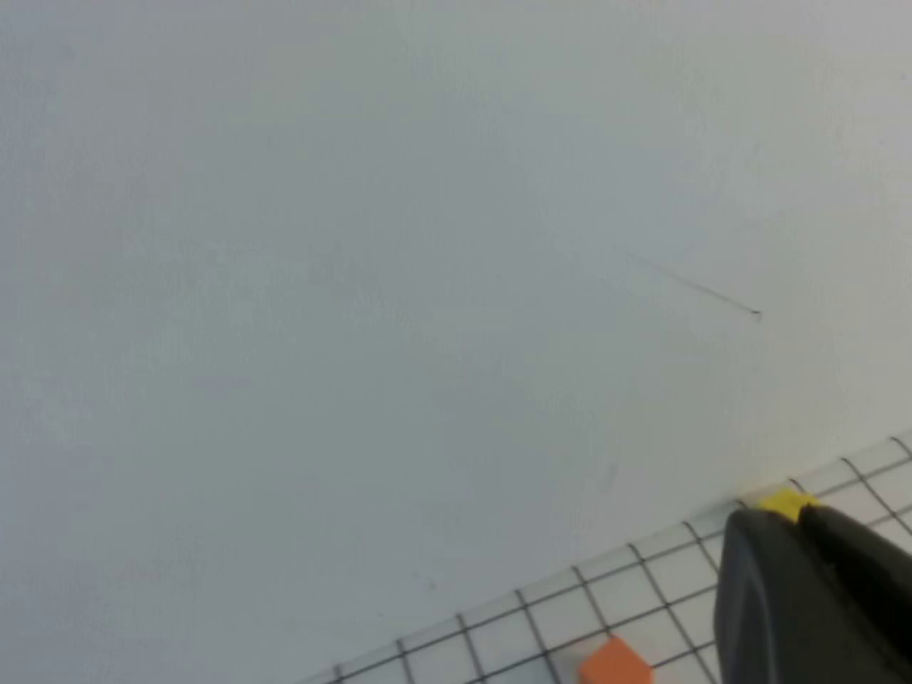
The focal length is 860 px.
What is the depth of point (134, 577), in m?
0.520
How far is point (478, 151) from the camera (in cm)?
41.9
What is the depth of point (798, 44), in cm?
44.6
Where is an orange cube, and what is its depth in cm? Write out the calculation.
Location: (616, 663)
Edge pixels: (586, 660), (643, 660)
Size in pixels = 643 - 586 = 57 px
Physical size ≈ 3.9 cm
Depth = focal length · physical size / size in pixels = 860 · 3.9 / 57 = 58.8 cm
